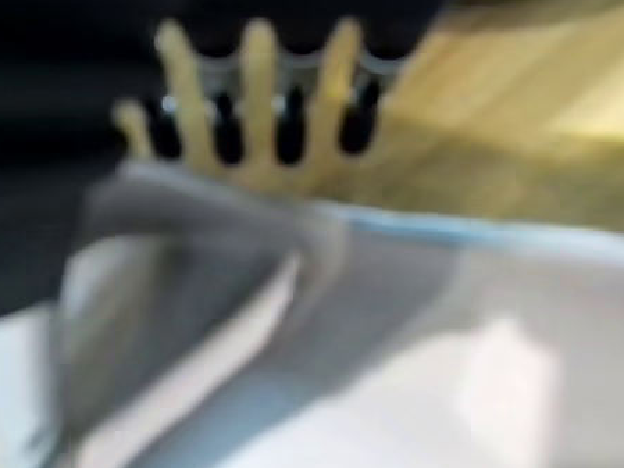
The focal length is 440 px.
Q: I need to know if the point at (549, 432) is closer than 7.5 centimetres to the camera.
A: nope
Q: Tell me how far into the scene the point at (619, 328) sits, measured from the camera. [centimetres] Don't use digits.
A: thirteen centimetres
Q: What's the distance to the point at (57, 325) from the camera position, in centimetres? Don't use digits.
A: nine centimetres
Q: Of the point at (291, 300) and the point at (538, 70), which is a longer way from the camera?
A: the point at (538, 70)
